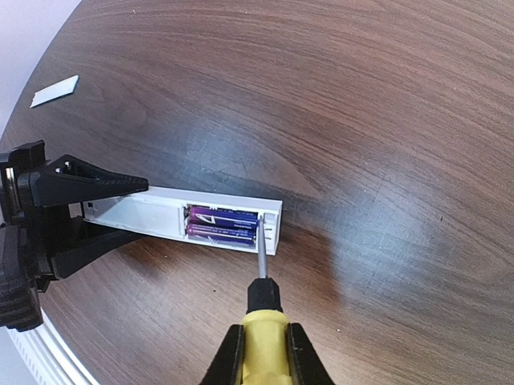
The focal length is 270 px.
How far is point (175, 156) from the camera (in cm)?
22.2
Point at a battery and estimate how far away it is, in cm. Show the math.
Location: (201, 216)
Opposite edges: (189, 214), (257, 222)
Apparent size = sqrt((257 - 189)^2 + (222 - 214)^2) = 68 px
True size: about 4.3 cm
Depth = focal length * true size / apparent size = 270 * 4.3 / 68 = 17.1 cm
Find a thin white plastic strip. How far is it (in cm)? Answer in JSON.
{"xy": [65, 87], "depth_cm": 31.4}
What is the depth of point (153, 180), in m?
0.223
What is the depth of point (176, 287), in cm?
19.7
